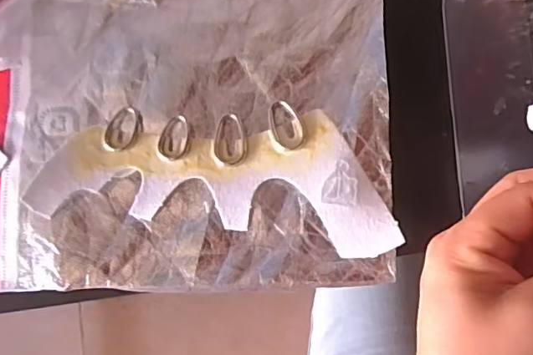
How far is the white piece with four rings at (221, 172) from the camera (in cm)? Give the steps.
Opposite edges: (28, 187), (403, 239)
Real size ≈ 22.5 cm
Size in pixels = √((403 - 28)² + (239 - 187)²) = 379 px
Focal length ≈ 530 px
Distance = focal length · real size / size in pixels = 530 · 22.5 / 379 = 31.5 cm
